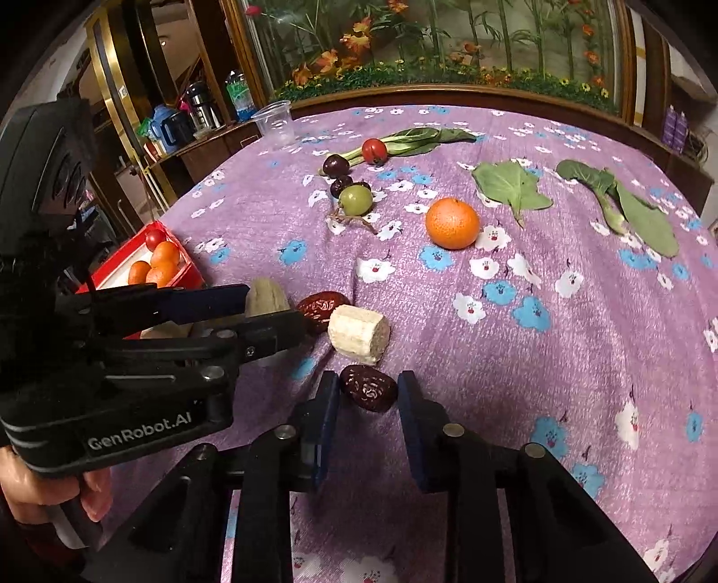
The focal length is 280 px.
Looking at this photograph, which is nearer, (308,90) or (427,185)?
(427,185)

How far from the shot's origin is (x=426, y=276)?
16.8 centimetres

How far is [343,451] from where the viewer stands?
0.11 metres

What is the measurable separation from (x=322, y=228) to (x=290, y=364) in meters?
0.12

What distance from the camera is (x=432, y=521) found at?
0.281ft

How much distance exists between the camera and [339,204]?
0.22 m

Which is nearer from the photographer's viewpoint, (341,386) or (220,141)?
(341,386)

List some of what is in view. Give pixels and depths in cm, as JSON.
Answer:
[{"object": "dark date", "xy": [368, 388], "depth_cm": 11.7}, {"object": "cloth", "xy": [538, 358], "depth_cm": 11.9}]

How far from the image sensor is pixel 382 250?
191 mm

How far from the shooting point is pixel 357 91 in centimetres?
94.0

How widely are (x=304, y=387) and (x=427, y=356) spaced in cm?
6.4

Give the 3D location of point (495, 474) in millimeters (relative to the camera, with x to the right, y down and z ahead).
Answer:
(37, 47, 62)

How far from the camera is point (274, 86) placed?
103.4cm

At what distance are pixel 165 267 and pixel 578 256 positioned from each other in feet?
1.06

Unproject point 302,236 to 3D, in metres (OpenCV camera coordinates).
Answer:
(-0.053, -0.060, 0.219)

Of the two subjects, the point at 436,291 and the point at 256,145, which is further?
the point at 256,145

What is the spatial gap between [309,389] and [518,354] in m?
0.11

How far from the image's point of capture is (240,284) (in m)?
0.15
